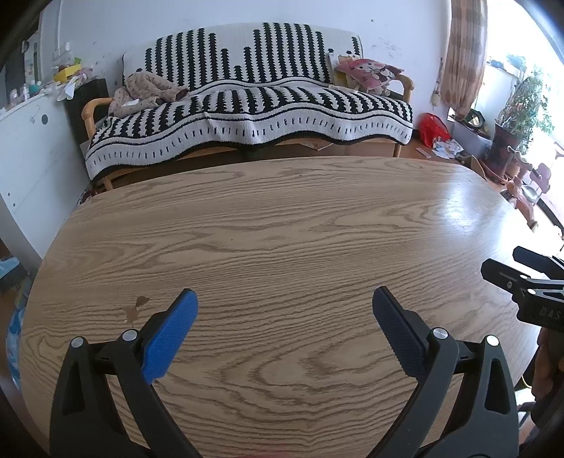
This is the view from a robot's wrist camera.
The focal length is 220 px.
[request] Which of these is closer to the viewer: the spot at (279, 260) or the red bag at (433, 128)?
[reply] the spot at (279, 260)
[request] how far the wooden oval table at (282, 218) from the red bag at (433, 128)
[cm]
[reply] roughly 226.9 centimetres
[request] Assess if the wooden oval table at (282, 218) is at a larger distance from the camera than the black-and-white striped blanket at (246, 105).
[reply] no
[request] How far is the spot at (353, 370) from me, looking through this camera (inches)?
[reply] roughly 6.3 inches
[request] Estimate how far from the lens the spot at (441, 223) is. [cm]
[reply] roughly 30.1 centimetres
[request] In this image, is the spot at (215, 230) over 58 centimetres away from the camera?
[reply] no
